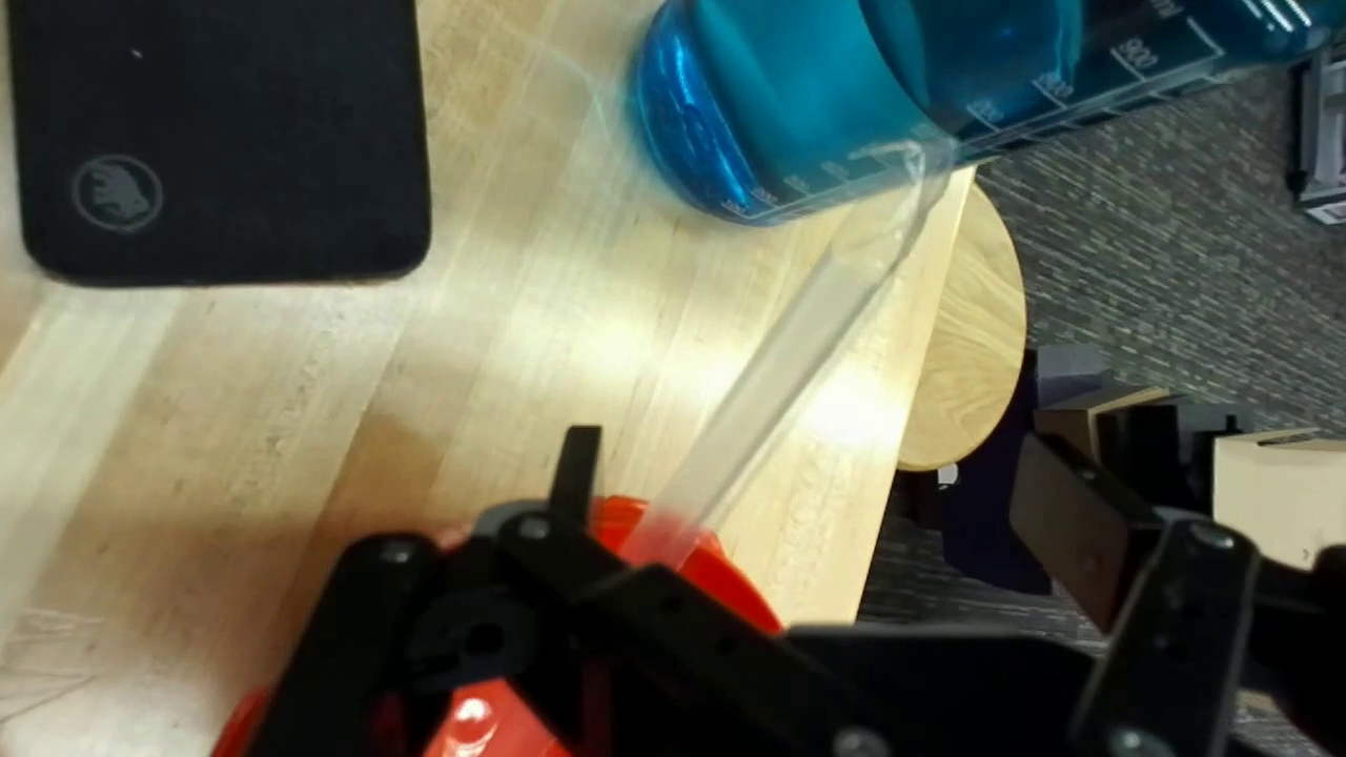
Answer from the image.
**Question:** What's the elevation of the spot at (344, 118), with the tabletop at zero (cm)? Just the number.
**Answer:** 1.6

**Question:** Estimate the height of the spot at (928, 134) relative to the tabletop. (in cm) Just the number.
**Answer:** 10.8

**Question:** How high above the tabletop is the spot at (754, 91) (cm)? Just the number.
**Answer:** 6.4

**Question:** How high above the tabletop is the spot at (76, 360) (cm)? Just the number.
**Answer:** 0.0

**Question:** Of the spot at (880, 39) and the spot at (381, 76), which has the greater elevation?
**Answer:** spot at (880, 39)

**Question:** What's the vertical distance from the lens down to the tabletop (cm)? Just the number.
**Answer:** 23.7

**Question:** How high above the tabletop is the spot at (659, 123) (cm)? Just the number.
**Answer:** 1.9

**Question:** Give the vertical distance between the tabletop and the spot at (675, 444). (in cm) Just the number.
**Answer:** 0.0

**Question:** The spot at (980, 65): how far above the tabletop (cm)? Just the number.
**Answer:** 13.1

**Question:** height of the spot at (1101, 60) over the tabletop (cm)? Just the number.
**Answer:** 15.2

